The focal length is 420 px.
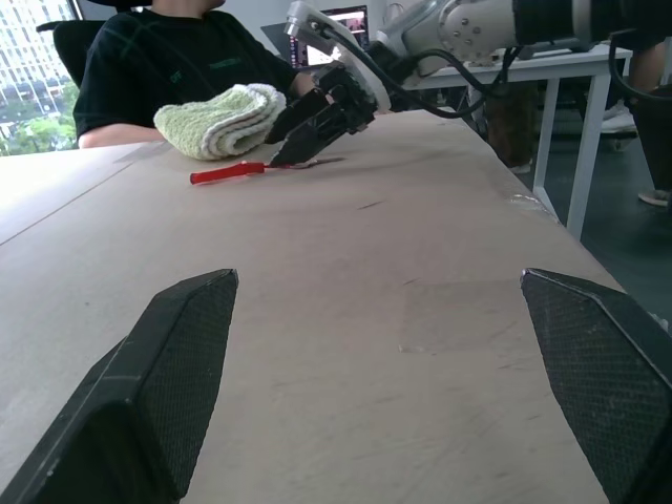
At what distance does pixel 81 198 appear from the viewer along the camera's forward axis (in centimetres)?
38.7

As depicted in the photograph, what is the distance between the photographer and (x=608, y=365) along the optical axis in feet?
0.23

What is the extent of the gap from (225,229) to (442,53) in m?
0.24

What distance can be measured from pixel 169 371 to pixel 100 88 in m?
0.92

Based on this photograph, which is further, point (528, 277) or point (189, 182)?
point (189, 182)

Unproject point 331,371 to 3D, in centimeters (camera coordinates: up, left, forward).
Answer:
(-4.4, 0.2, 15.8)

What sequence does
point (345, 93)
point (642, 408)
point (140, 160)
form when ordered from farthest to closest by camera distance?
1. point (140, 160)
2. point (345, 93)
3. point (642, 408)

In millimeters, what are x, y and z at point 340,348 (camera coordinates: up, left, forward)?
(-38, -2, 169)

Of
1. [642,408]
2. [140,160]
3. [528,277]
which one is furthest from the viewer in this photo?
[140,160]

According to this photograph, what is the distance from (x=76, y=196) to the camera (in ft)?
1.29

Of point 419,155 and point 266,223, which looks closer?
point 266,223

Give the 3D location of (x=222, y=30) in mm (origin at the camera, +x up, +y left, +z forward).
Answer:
(492, 249, 903)

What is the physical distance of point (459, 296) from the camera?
191 millimetres

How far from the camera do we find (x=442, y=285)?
7.87 inches

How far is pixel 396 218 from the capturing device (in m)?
0.27

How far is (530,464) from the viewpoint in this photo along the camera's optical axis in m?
0.11

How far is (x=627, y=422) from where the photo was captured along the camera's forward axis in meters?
0.06

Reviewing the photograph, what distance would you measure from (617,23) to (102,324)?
395mm

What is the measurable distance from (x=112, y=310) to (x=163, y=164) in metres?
0.28

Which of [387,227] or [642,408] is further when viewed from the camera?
[387,227]

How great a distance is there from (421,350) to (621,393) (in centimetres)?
9.9

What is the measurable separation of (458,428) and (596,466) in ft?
0.20

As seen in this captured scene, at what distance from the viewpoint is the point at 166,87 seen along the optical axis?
0.84m
